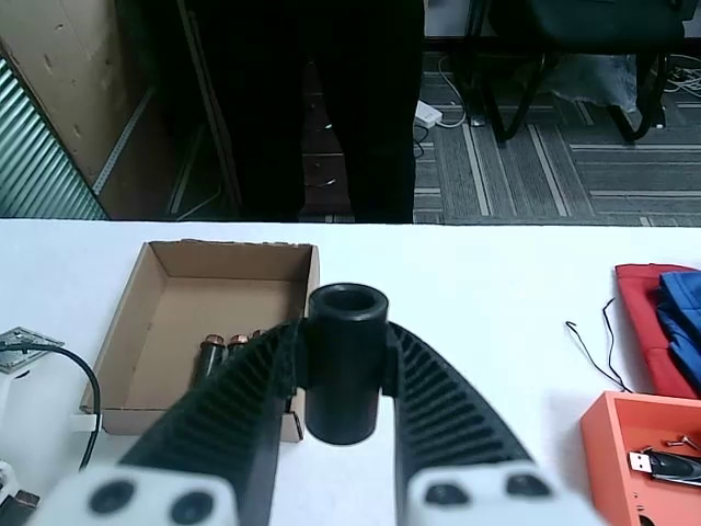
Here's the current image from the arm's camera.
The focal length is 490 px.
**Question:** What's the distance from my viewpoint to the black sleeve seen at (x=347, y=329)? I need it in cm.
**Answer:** 12.7 centimeters.

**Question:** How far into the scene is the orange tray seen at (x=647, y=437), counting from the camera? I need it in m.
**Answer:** 0.363 meters.

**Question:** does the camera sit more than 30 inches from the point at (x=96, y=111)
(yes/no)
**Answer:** Yes.

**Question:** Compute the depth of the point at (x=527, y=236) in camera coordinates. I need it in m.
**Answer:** 0.492 meters.

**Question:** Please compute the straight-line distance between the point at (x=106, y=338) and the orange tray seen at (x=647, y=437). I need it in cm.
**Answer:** 40.7 centimeters.

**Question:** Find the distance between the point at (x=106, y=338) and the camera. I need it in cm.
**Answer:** 37.2 centimeters.

